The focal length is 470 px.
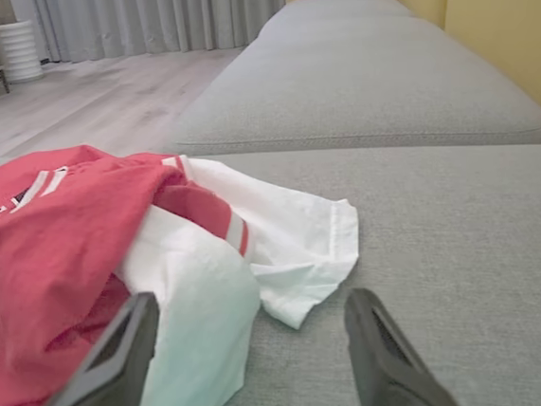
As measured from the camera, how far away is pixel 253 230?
0.897 feet

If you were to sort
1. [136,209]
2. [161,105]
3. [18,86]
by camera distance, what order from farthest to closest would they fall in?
[18,86]
[161,105]
[136,209]

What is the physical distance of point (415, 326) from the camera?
0.711 feet

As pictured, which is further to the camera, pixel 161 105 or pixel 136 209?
pixel 161 105

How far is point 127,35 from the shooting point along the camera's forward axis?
3.77 meters

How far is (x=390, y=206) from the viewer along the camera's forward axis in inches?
12.70

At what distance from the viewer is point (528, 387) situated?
7.31 inches

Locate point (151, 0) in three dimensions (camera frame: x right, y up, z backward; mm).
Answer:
(-894, 1494, -3649)

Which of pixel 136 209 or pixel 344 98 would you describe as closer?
pixel 136 209

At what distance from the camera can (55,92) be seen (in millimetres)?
2765

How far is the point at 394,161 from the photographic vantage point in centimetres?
40.9

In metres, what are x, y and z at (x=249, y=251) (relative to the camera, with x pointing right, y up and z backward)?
(-0.012, -0.027, -0.255)

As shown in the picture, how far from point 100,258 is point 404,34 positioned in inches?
42.48

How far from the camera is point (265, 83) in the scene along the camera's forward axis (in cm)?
78.5

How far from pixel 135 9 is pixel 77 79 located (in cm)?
90.6

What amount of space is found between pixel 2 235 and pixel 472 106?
59.7 centimetres

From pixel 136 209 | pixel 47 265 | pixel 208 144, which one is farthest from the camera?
pixel 208 144

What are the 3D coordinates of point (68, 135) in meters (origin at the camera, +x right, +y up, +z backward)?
(-0.844, 0.282, -1.962)

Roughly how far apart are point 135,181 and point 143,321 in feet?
0.41

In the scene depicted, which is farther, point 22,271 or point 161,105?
point 161,105

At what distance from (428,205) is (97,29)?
3.99m

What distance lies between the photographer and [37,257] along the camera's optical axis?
0.599 ft

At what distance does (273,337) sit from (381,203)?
147mm
